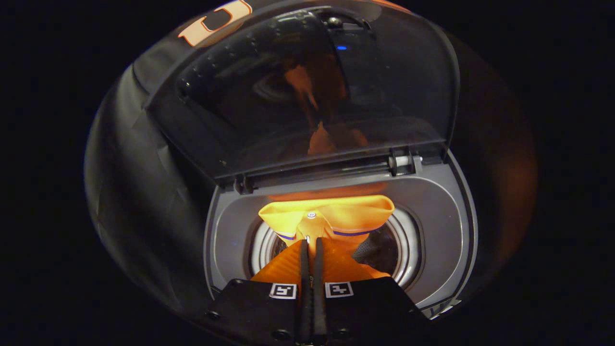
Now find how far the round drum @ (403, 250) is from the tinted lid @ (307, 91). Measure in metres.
0.251 m.
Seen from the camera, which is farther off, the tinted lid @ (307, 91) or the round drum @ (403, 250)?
The round drum.
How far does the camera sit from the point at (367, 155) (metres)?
0.170 m.
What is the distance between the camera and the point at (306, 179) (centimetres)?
20.4 cm.
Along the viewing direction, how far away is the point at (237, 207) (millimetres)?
229 mm.
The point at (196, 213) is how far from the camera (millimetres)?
570 mm.
